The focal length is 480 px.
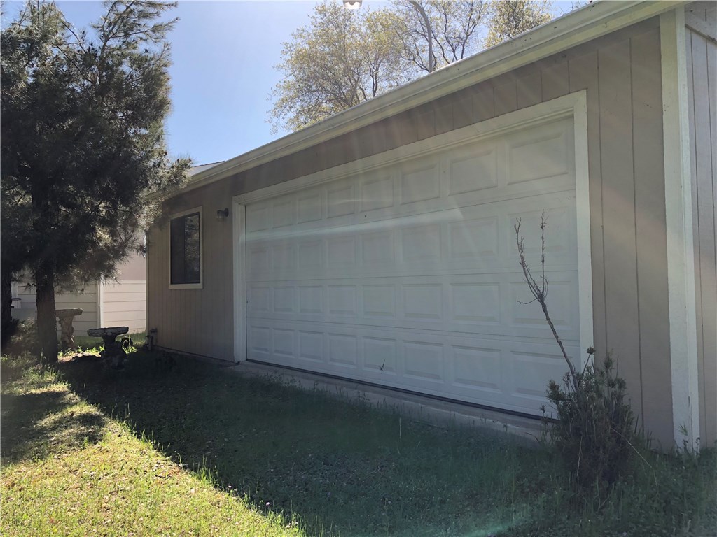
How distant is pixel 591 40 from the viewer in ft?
11.7

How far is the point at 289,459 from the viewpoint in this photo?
3654mm

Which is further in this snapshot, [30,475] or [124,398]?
[124,398]

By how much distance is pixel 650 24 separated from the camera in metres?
3.29

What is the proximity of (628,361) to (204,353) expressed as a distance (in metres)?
6.58

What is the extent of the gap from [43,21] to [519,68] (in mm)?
6036

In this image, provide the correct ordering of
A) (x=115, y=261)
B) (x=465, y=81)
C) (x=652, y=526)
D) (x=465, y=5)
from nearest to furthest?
(x=652, y=526)
(x=465, y=81)
(x=115, y=261)
(x=465, y=5)

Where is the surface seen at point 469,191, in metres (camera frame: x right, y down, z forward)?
(1.04, -0.72, 4.45)

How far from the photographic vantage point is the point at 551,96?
12.5ft

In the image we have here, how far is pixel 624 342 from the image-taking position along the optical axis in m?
3.37

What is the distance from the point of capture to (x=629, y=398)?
3342mm

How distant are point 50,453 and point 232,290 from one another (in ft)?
11.9

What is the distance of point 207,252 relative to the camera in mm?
7977

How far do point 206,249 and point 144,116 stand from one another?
225cm

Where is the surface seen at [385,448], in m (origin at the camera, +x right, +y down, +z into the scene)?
(0.21, 1.41, 3.72)

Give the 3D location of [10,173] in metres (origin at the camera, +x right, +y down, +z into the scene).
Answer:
(-4.24, -1.16, 5.79)

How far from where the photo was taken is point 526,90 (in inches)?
156

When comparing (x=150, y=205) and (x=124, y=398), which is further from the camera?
(x=150, y=205)

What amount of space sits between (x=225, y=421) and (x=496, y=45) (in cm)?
418

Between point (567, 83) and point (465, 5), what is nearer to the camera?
point (567, 83)

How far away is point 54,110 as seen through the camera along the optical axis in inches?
235

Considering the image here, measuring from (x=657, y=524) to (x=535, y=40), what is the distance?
325cm

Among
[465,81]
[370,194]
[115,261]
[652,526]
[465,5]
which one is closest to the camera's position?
[652,526]
